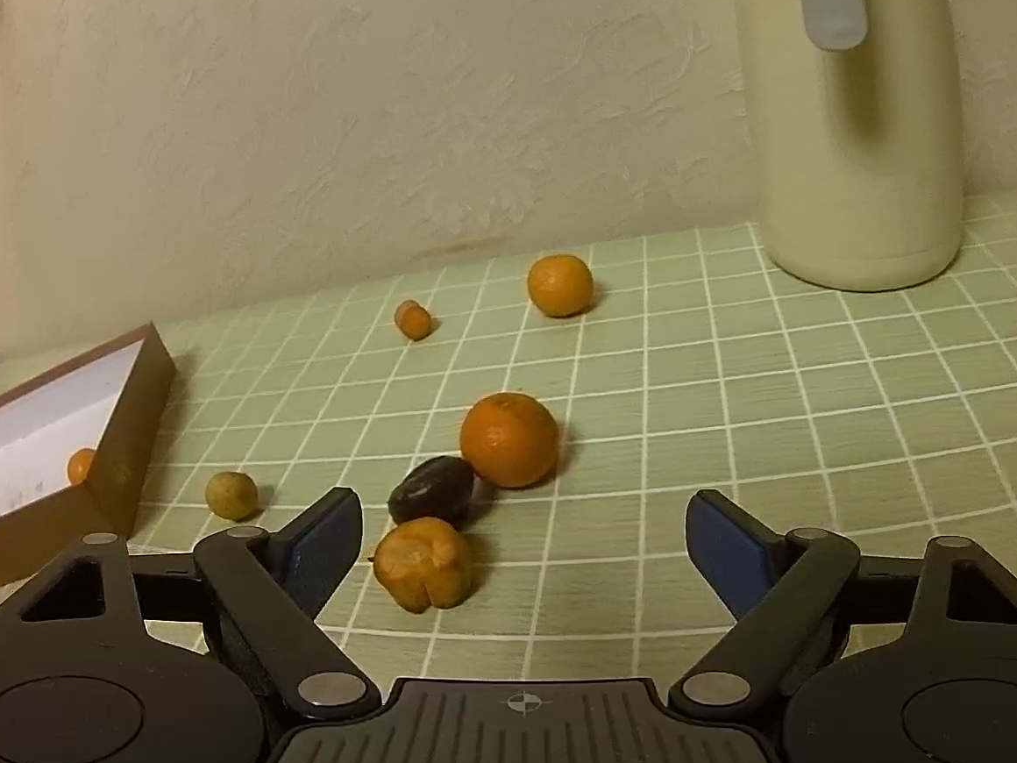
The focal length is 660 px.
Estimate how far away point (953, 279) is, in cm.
32.2
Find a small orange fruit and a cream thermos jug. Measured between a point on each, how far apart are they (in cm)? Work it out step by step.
Small orange fruit: at (508, 431), depth ~ 26.8 cm
Cream thermos jug: at (868, 173), depth ~ 29.4 cm
Difference across the image ~ 21.8 cm
Depth difference = 29.4 - 26.8 = 2.6 cm
Total distance = sqrt(difference across the image**2 + depth difference**2) = sqrt(21.8**2 + 2.6**2) = 22.0 cm
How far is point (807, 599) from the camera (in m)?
0.074
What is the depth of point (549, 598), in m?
0.229
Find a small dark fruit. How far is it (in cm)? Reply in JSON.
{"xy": [439, 486], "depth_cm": 25.8}
